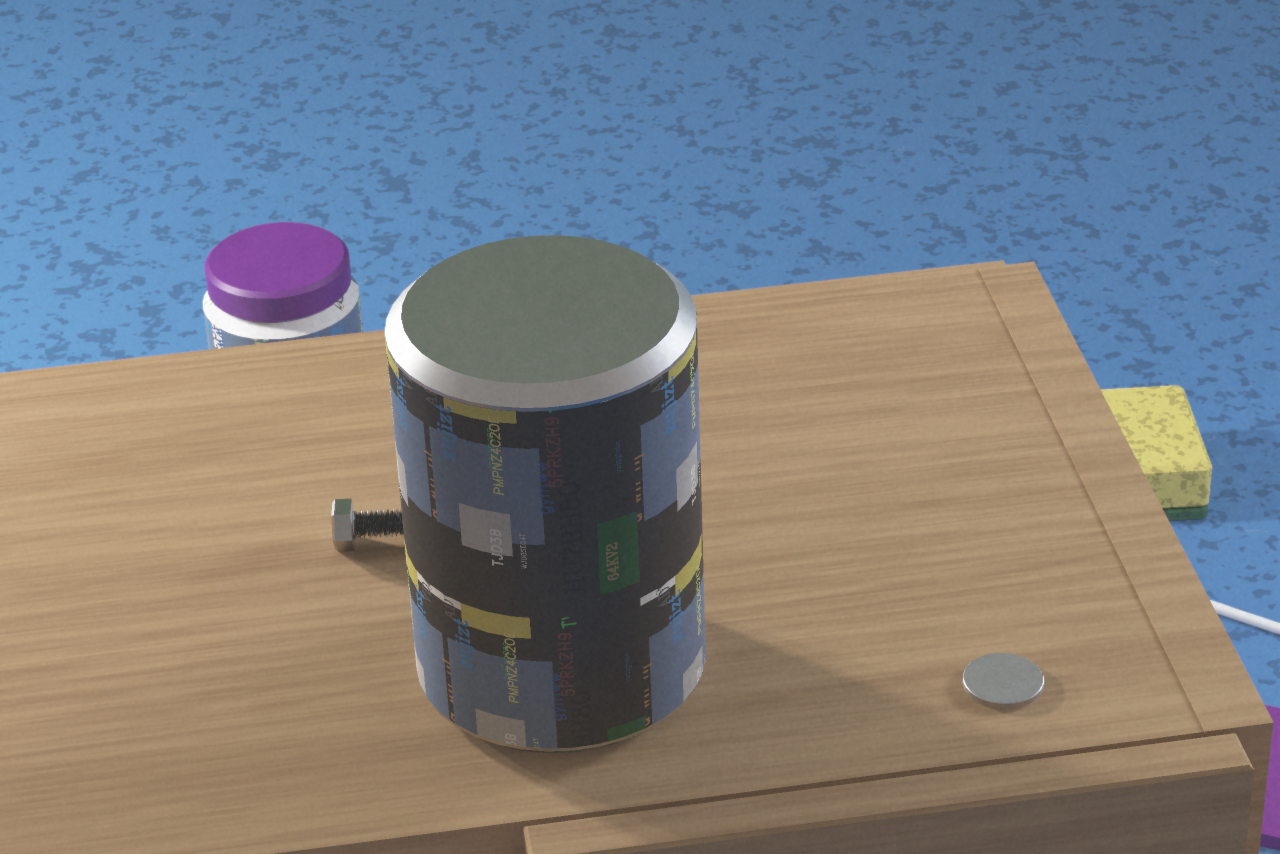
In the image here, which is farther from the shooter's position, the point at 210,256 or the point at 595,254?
the point at 210,256

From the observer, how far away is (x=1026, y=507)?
828 millimetres

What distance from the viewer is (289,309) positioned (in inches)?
48.70

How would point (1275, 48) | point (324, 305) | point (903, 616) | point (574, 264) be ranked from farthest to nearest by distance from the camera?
point (1275, 48), point (324, 305), point (903, 616), point (574, 264)

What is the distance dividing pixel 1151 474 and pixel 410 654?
0.548m

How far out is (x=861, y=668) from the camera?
773mm

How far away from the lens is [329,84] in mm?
1623

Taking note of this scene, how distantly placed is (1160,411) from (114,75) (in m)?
0.643

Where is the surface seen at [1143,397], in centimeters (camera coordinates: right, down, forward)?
(21.7, -1.3, 130.0)

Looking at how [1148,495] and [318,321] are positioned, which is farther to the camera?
[318,321]

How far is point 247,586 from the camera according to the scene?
31.90 inches

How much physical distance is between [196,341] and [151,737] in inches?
26.43

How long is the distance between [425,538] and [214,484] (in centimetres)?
14.3

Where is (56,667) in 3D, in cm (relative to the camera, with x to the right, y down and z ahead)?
(-15.1, 6.2, 78.4)

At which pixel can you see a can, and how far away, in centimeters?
[550, 490], 69.9 centimeters

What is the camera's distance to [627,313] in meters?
0.711

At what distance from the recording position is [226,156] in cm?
156.1

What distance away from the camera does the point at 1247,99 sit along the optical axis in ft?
5.171
